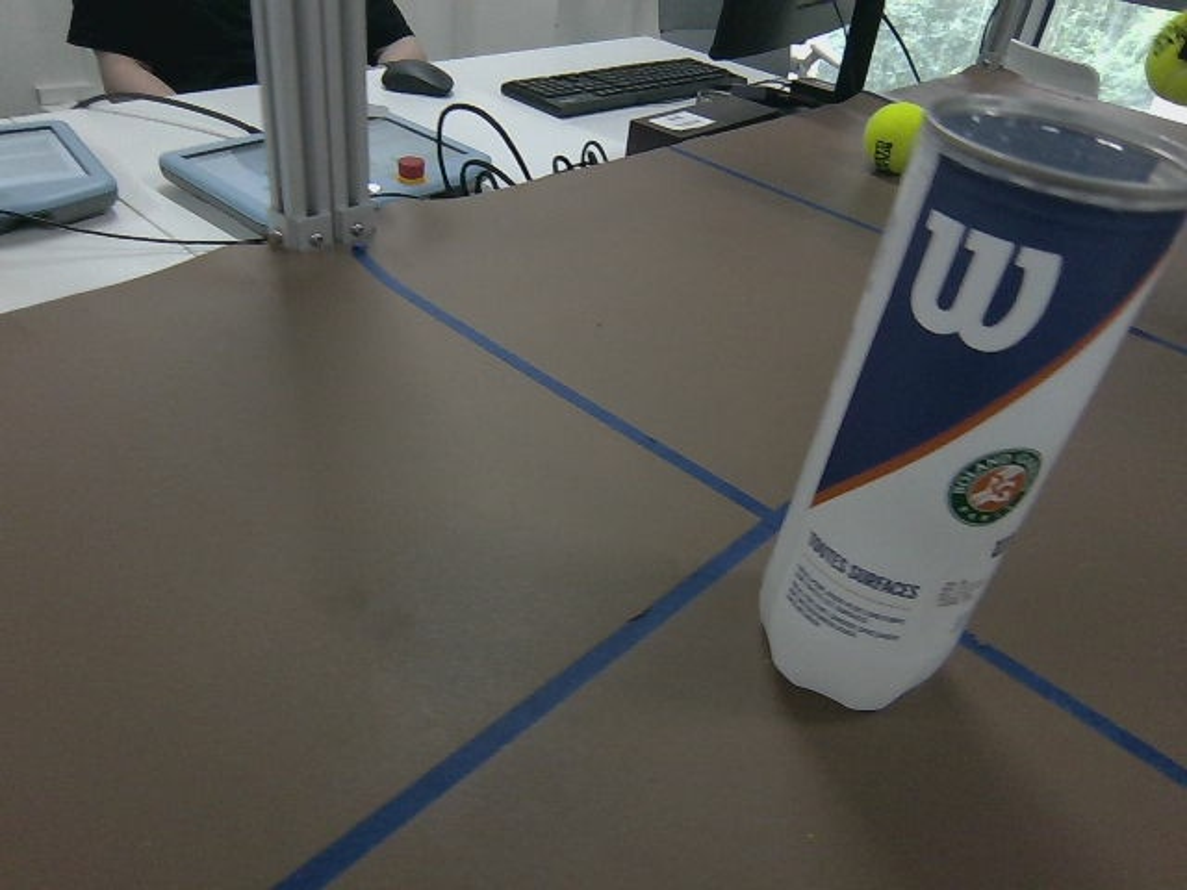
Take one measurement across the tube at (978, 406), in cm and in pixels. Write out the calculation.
True size ≈ 6.8 cm
Edge pixels: (842, 358), (1067, 438)
Apparent size = √((1067 − 842)² + (438 − 358)²) = 239 px
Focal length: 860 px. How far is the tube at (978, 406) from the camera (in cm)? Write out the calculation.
Depth = focal length × true size / apparent size = 860 × 6.8 / 239 = 24.5 cm
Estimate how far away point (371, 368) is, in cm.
48.1
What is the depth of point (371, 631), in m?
0.33
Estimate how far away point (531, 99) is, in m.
1.30
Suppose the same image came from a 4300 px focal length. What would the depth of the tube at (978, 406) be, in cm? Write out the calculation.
Depth = focal length × true size / apparent size = 4300 × 6.8 / 239 = 122.3 cm
